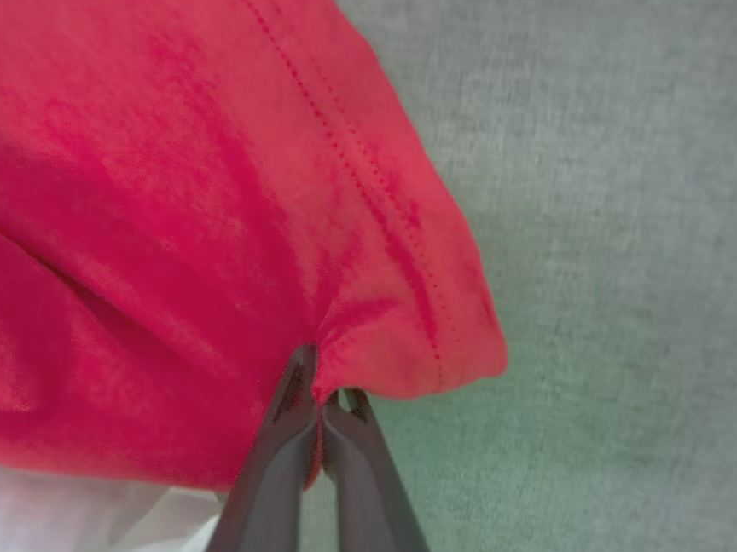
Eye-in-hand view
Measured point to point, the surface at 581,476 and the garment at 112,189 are 13.4 cm apart.
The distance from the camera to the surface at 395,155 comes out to 9.3 cm.
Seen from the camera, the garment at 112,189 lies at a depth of 9.4 cm.
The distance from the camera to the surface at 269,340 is 10.0 cm.
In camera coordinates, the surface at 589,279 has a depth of 10.3 cm.
